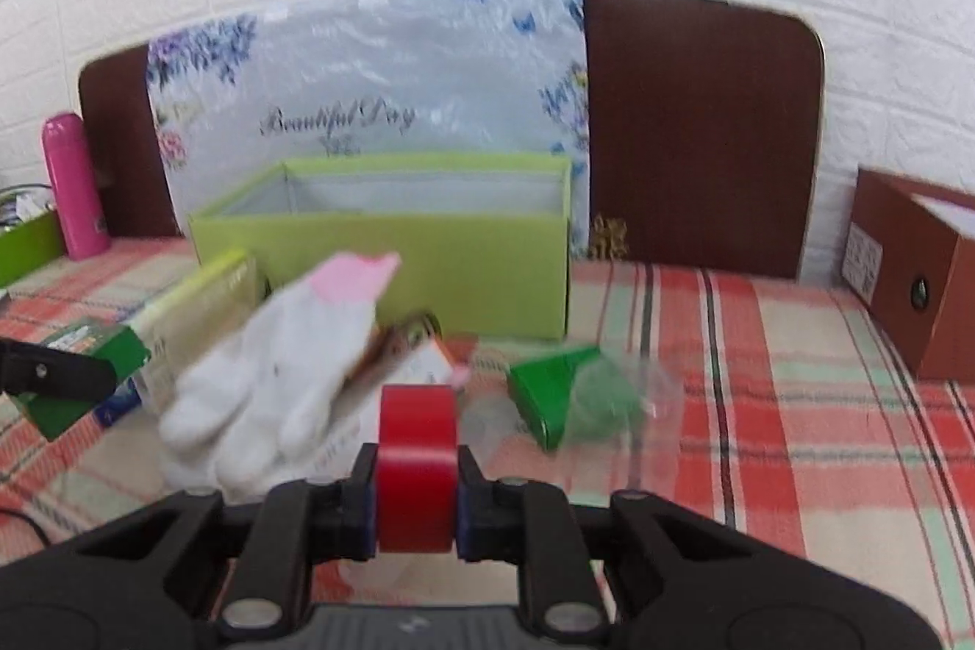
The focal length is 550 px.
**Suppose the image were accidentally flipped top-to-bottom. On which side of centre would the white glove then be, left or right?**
left

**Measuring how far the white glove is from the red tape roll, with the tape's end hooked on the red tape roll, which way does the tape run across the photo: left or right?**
left

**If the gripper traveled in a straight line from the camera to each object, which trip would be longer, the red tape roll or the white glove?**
the white glove

